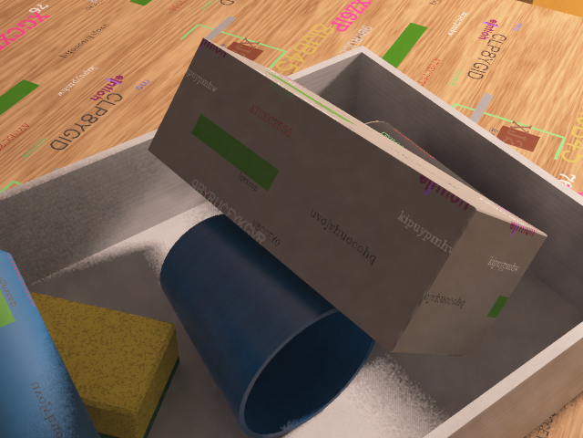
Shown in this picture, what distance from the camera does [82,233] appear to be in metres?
0.501

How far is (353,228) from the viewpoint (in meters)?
0.367

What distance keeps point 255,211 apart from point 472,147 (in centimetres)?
17.6

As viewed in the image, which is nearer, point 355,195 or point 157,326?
point 355,195

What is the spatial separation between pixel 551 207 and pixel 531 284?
0.190 ft

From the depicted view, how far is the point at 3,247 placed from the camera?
0.468 metres

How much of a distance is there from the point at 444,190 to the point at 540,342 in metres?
0.180

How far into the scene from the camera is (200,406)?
43.9 cm

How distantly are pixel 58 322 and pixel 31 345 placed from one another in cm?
8.7

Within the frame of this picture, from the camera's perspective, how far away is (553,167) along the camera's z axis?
1.959 ft

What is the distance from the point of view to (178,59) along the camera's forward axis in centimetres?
68.7

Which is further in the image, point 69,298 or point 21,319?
point 69,298

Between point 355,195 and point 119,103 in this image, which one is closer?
point 355,195

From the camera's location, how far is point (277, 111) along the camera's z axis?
0.408m

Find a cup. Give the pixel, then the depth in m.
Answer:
(253,322), 0.380 m

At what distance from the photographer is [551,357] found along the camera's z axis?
1.248 feet

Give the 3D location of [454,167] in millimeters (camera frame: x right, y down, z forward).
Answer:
(109, -34, 535)

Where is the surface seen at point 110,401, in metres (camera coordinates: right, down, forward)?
(-0.090, 0.091, 0.400)
